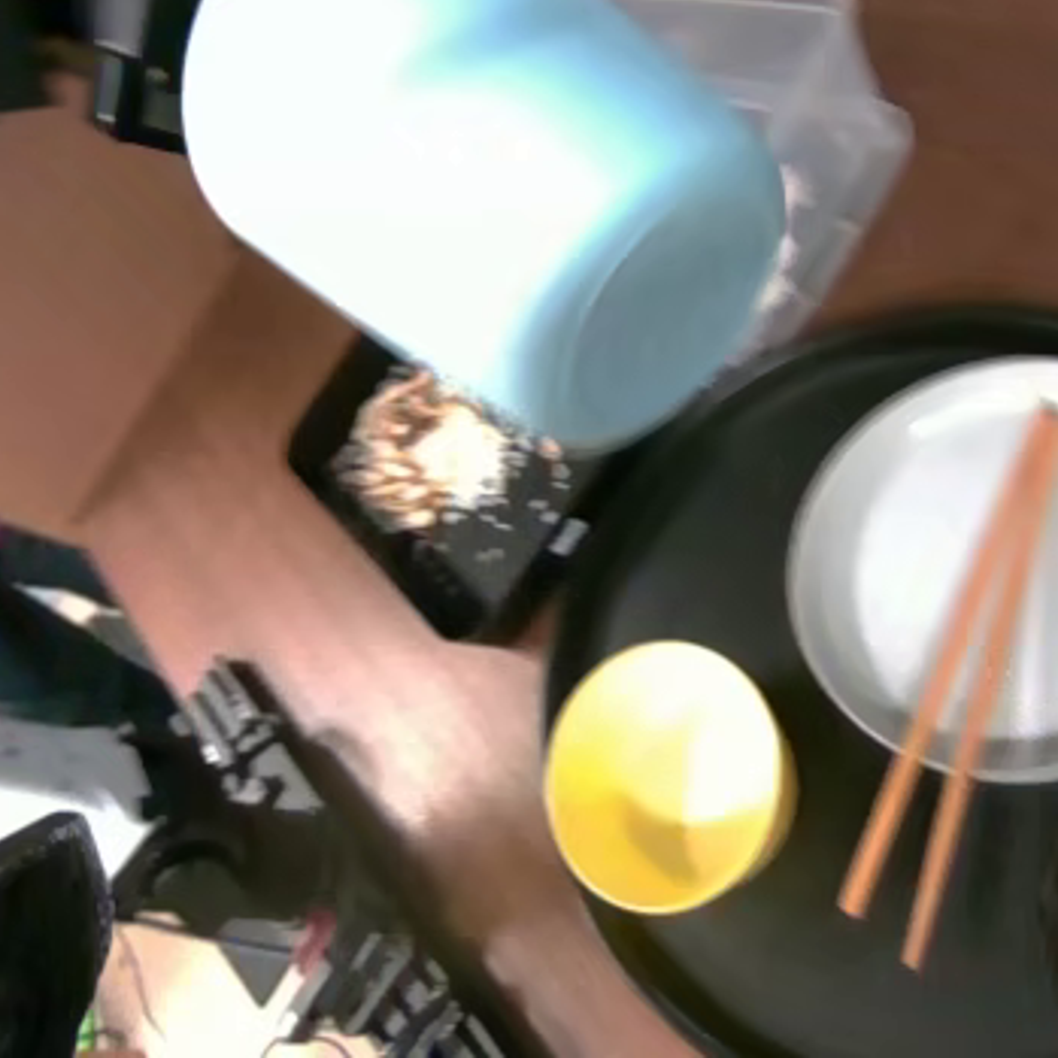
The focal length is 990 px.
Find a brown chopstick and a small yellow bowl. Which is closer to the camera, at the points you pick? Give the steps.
Brown chopstick: at (1047, 425), depth ≈ 43.9 cm
Small yellow bowl: at (671, 768), depth ≈ 49.4 cm
Compare the depths: 43.9 < 49.4
Answer: brown chopstick
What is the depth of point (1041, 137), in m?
0.51
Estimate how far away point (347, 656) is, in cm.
67.1
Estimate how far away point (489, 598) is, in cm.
61.0
